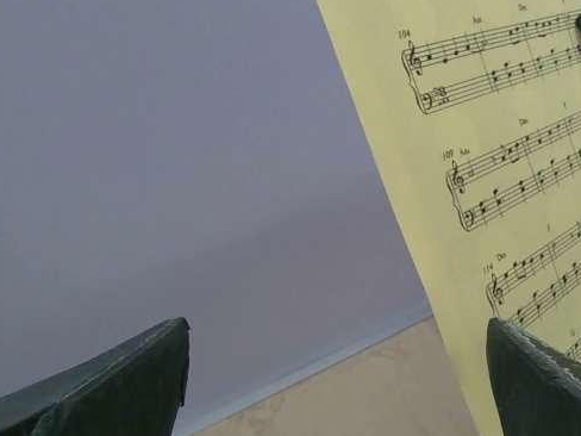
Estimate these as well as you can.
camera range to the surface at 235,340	75.9 cm
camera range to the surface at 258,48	59.3 cm
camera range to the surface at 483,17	18.6 cm
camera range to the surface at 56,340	64.1 cm
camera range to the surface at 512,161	17.9 cm
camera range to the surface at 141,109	57.2 cm
